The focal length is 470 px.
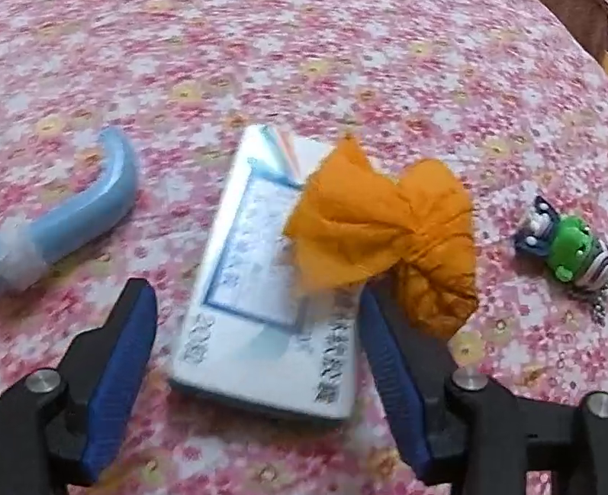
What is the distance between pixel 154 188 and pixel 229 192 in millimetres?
37

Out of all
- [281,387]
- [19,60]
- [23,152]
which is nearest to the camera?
[281,387]

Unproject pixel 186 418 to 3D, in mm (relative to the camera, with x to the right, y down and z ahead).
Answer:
(-32, 50, 127)

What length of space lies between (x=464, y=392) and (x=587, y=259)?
110 millimetres

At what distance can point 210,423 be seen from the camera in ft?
0.416

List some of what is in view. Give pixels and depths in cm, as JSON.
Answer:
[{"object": "crumpled orange cloth", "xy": [384, 230], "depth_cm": 12.3}, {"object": "flat white-blue packet", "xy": [270, 283], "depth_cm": 13.0}, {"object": "flowered table", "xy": [194, 46], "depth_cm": 20.0}, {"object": "light blue curved tube", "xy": [64, 222], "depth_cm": 13.2}, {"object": "small green toy keychain", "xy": [571, 249], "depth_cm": 15.6}]

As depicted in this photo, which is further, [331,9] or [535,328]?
[331,9]

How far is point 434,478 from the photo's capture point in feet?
0.241

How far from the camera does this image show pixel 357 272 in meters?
0.122

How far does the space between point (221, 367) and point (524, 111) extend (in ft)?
0.608

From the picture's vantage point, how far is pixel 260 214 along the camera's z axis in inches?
5.52

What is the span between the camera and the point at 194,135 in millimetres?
176

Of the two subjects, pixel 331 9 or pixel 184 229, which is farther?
pixel 331 9

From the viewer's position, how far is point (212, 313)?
12.4 cm

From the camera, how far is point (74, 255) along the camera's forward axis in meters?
0.144

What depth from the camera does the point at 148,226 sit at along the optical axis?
15.4 cm

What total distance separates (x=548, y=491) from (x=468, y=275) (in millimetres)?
84

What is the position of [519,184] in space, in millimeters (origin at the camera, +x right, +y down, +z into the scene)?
(93, -24, 185)
